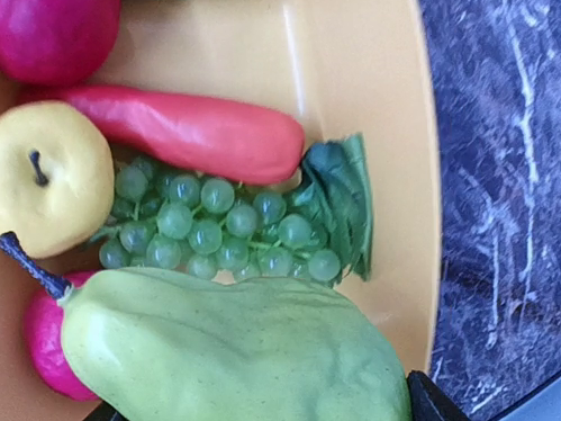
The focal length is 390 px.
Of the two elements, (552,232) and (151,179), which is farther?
(552,232)

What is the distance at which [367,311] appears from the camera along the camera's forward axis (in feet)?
0.617

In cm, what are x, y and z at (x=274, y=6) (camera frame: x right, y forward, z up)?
(-0.3, 22.0, 12.8)

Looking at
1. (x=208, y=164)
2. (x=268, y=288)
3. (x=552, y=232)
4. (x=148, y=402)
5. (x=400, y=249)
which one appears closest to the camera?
(x=148, y=402)

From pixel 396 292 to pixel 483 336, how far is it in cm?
19.6

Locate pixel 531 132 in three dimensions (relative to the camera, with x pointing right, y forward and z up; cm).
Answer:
(21.2, 27.4, 6.4)

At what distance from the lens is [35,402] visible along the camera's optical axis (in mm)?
159

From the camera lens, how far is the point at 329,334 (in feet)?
0.258

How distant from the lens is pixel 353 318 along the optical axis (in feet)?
0.286

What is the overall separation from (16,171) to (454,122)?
27.5cm

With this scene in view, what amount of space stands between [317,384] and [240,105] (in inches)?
6.16

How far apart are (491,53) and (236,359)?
30.0cm

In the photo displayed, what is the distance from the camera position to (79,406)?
0.179m

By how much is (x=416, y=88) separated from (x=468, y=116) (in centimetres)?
16.2

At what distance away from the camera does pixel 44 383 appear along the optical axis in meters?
0.171

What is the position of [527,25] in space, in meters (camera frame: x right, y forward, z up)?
(0.216, 0.260, 0.159)

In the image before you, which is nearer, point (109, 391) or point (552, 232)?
point (109, 391)

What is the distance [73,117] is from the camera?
0.155 metres

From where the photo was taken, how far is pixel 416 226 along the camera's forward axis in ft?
0.480

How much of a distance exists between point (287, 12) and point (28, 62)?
155 millimetres

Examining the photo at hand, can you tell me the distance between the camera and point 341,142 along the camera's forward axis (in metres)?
0.189

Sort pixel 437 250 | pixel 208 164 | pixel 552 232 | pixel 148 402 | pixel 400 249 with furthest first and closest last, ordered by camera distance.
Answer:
pixel 552 232
pixel 208 164
pixel 400 249
pixel 437 250
pixel 148 402

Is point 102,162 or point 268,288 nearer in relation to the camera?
point 268,288
